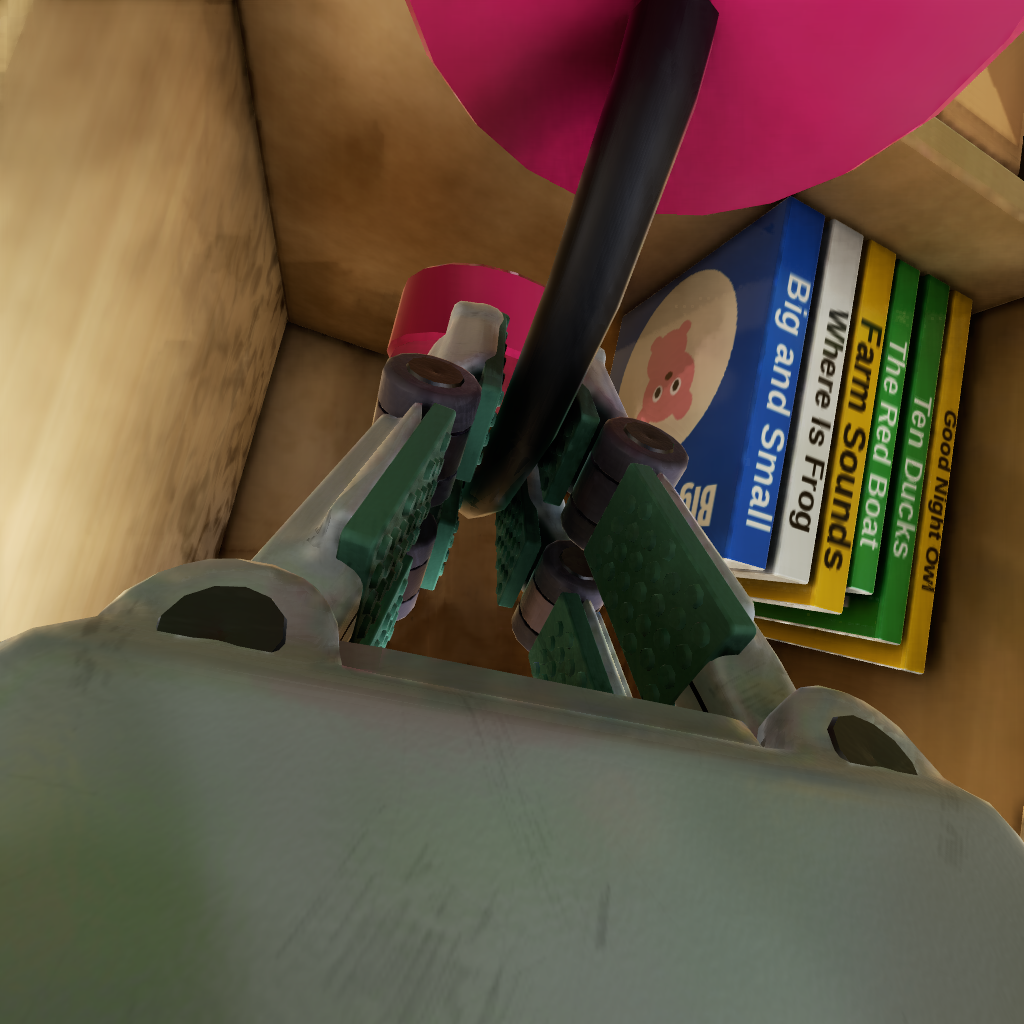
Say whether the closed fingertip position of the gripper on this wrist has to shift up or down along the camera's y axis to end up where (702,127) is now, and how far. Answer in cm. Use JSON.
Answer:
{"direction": "up", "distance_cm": 4.4}

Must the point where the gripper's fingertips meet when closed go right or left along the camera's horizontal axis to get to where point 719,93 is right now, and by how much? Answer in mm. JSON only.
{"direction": "right", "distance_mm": 33}

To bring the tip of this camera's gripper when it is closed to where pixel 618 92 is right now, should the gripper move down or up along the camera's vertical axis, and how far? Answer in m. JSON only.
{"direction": "up", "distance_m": 0.038}

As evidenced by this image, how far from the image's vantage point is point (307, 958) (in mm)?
24

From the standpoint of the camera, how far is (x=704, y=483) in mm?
222

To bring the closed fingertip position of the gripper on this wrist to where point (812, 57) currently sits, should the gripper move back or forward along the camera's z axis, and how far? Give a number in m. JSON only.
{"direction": "back", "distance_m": 0.058}

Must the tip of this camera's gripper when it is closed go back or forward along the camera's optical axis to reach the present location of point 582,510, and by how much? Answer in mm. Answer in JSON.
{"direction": "back", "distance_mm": 33}

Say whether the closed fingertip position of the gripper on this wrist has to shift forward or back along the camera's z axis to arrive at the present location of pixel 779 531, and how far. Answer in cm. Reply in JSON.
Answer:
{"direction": "forward", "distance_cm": 8.1}

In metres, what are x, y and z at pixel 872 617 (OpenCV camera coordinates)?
(0.154, 0.045, 0.227)

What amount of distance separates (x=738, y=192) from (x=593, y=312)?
0.139ft

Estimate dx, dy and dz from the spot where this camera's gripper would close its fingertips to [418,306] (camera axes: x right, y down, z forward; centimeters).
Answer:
(-3.1, -5.9, 6.6)

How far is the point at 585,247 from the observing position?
0.075 m

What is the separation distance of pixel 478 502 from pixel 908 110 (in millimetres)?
95

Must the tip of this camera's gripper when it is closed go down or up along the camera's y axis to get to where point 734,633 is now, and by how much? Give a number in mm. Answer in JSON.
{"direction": "down", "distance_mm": 30}

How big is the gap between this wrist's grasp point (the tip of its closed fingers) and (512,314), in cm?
7.9

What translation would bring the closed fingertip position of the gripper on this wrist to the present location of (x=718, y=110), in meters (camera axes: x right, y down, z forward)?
(0.034, -0.044, -0.048)

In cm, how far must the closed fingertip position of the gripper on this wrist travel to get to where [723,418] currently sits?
13.2

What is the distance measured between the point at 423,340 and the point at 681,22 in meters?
0.137

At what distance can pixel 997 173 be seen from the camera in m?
0.199

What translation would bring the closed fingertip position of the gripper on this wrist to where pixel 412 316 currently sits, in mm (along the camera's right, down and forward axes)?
(-34, -55, 67)
